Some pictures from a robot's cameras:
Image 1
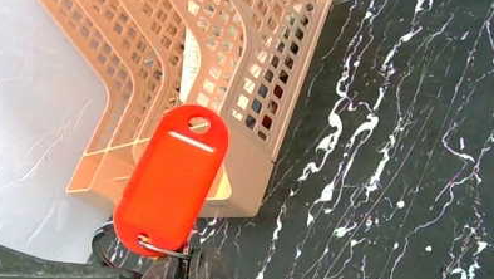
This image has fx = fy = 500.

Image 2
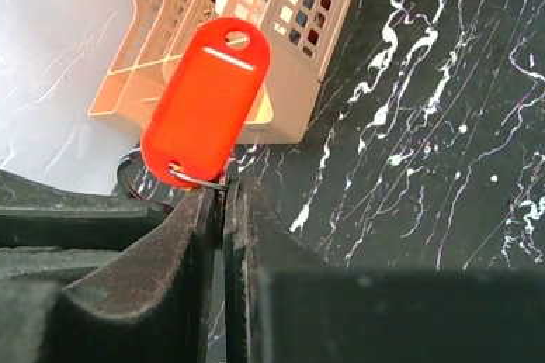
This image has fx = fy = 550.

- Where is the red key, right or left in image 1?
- Left
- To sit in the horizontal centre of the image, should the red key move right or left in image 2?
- Right
